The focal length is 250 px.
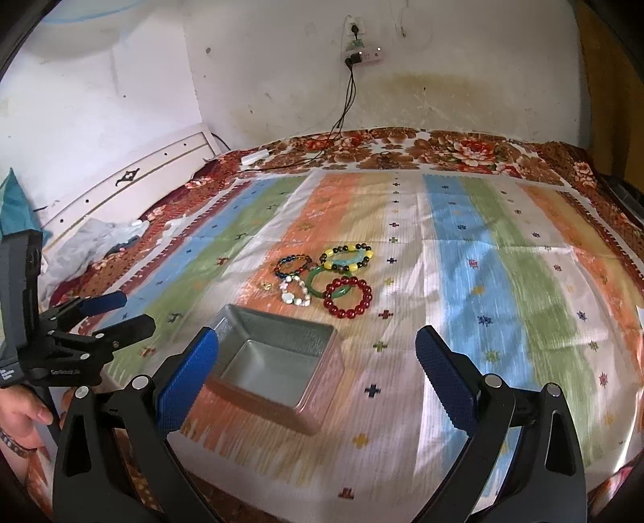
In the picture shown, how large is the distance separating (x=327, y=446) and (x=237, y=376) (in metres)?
0.14

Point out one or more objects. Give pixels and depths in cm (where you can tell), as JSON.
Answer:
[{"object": "floral blanket", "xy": [462, 148], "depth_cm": 78.1}, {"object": "white headboard", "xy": [132, 188], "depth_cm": 84.5}, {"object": "green bangle", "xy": [308, 284]}, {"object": "empty silver tin", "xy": [281, 325], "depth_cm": 25.8}]

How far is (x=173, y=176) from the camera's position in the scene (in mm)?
1041

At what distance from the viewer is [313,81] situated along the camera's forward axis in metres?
0.93

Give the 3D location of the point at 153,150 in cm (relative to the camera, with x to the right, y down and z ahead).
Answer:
(-84.4, -56.8, 93.6)

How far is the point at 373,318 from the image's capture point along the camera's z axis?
31.5 cm

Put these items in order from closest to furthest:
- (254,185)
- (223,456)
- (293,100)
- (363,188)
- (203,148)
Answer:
1. (223,456)
2. (363,188)
3. (254,185)
4. (293,100)
5. (203,148)

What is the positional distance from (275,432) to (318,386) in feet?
0.27

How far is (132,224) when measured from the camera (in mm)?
729

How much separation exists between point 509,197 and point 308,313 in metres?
0.63

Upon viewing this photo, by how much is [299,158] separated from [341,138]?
22.6 cm

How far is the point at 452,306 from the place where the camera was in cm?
30.3

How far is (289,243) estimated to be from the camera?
50.2 centimetres

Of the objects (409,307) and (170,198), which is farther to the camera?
(170,198)

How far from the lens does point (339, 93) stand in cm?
94.2

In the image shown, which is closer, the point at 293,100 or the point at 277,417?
the point at 277,417

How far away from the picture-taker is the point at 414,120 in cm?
91.7

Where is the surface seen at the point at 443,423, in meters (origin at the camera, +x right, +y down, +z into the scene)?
(0.120, 0.156, 0.183)
